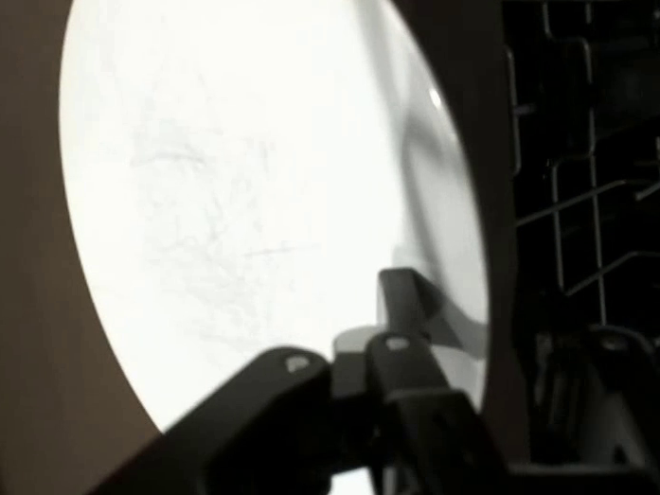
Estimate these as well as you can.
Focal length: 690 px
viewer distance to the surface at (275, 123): 202 mm
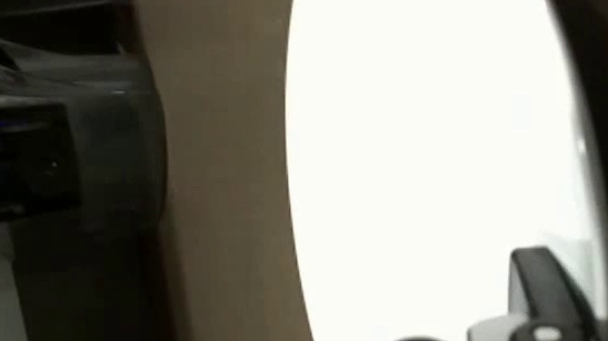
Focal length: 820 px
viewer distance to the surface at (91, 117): 574 mm
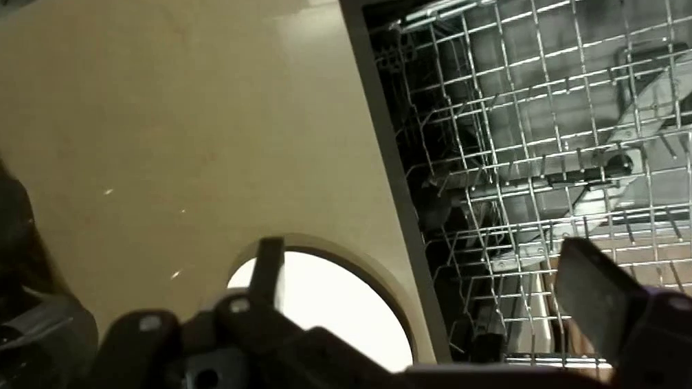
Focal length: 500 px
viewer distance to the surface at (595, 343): 140 mm
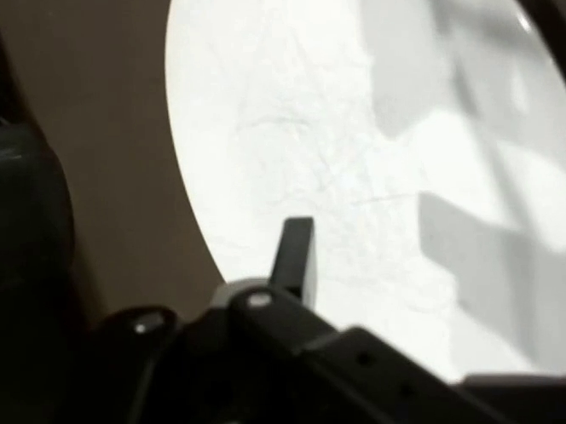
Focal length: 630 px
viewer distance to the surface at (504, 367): 189 mm
